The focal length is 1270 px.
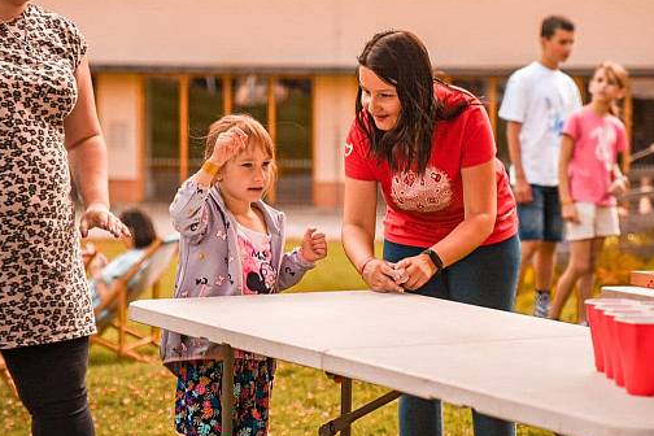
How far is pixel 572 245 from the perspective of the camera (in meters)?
6.51

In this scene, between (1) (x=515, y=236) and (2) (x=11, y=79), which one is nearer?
(2) (x=11, y=79)

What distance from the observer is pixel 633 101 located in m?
14.0

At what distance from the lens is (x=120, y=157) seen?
48.1ft

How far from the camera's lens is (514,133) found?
6613mm

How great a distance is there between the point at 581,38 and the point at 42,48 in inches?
503

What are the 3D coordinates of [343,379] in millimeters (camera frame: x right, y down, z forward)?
(38, 377, 2966)

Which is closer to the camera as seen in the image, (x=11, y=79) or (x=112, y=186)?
(x=11, y=79)

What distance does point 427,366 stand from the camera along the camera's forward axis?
205 centimetres

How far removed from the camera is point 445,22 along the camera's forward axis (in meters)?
14.5

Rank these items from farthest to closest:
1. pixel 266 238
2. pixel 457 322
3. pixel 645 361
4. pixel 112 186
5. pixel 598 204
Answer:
pixel 112 186, pixel 598 204, pixel 266 238, pixel 457 322, pixel 645 361

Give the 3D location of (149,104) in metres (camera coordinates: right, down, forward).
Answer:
(-2.08, -1.33, 14.91)

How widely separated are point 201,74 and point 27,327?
11801 millimetres

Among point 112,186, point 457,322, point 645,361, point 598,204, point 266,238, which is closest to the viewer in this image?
point 645,361

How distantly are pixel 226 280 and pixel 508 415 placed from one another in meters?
1.35

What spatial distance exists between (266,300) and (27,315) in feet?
1.80

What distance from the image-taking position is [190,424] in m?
2.99

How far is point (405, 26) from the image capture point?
540 inches

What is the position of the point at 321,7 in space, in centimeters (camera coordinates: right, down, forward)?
(-7, -243, 1457)

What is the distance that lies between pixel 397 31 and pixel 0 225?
1.03 metres

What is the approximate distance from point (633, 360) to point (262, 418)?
1.32 m

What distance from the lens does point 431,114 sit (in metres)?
3.02

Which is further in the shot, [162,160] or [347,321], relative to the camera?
[162,160]
